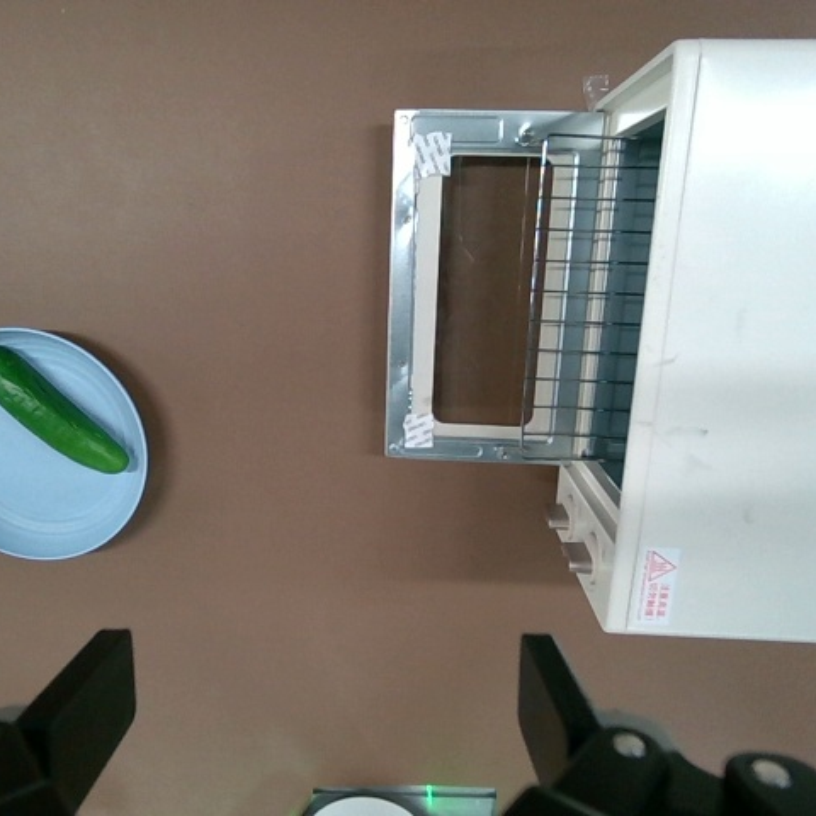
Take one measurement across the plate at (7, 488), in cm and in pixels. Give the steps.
True span: about 22.3 cm
Opposite edges: (28, 328), (28, 558)
Apparent span = 558 - 328 = 230 px
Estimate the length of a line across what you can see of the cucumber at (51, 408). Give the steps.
True span: about 3.9 cm
Opposite edges: (33, 430), (63, 396)
Apparent span = sqrt((63 - 33)^2 + (430 - 396)^2) = 45 px
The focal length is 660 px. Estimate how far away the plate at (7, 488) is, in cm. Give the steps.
Depth = focal length * true span / apparent span = 660 * 22.3 / 230 = 64.0 cm
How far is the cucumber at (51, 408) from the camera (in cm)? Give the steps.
Depth = focal length * true span / apparent span = 660 * 3.9 / 45 = 57.2 cm
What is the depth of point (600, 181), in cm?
50.9
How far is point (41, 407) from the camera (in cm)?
57.6
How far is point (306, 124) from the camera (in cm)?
55.2
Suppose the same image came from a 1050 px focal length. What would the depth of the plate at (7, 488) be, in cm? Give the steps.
Depth = focal length * true span / apparent span = 1050 * 22.3 / 230 = 101.8 cm
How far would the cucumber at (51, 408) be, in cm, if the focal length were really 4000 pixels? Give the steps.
Depth = focal length * true span / apparent span = 4000 * 3.9 / 45 = 346.7 cm
